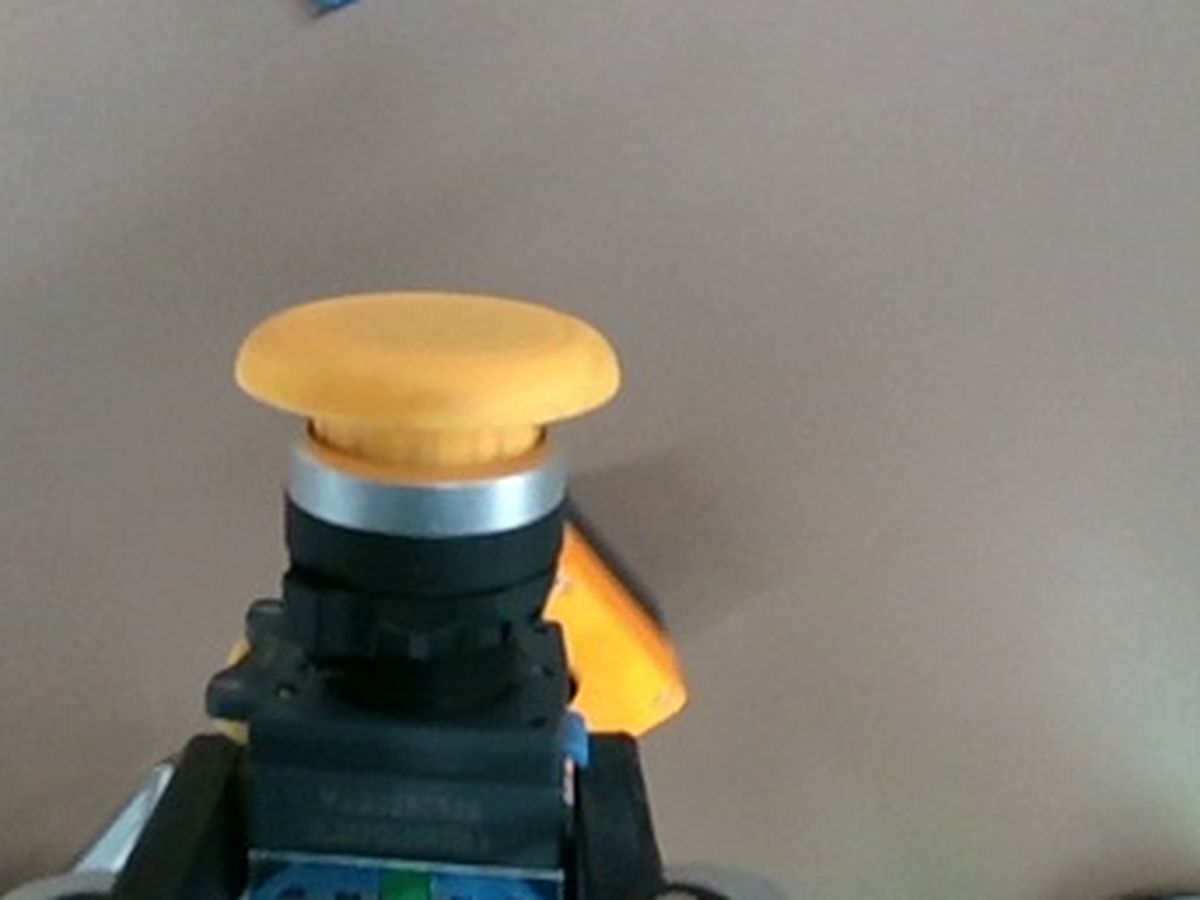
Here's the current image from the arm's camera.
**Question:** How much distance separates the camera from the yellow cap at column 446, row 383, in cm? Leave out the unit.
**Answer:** 13.6

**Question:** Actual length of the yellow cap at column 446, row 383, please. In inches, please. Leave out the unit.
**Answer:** 1.6

